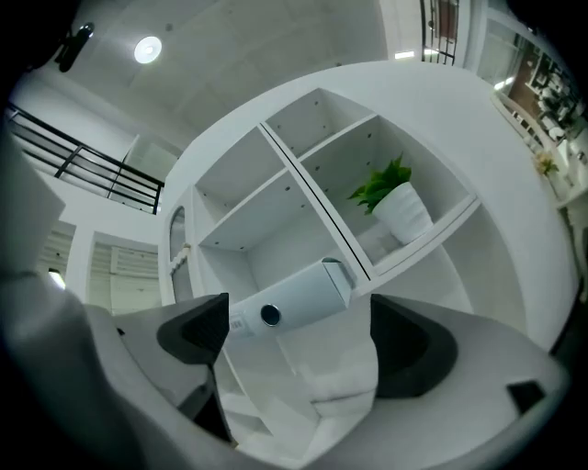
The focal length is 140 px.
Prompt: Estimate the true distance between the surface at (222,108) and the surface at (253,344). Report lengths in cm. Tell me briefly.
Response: About 380.4 cm apart.

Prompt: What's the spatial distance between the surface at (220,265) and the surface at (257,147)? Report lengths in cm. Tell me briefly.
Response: I get 51.6 cm.

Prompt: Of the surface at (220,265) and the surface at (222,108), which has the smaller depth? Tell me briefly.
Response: The surface at (220,265) sits closer.

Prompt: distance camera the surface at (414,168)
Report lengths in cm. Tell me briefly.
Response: 28.6 cm or so.

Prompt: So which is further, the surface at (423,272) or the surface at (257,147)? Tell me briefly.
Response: The surface at (257,147) is further.

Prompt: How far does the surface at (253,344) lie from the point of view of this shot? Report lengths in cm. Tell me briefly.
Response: It's roughly 37.0 cm from the lens.

